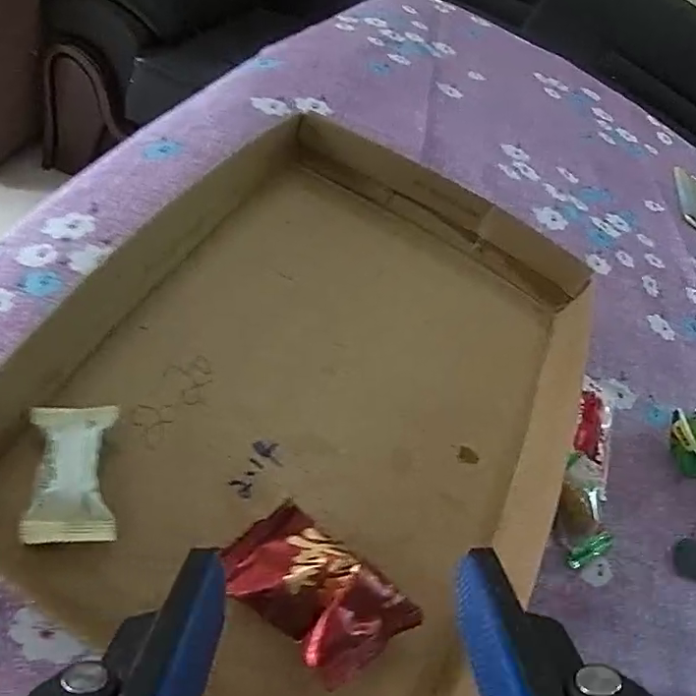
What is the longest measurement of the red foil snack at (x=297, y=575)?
0.062 m

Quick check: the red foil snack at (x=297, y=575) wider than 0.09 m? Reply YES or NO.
NO

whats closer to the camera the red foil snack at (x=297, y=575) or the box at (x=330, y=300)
The red foil snack

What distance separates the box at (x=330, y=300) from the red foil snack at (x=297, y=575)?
0.151 m

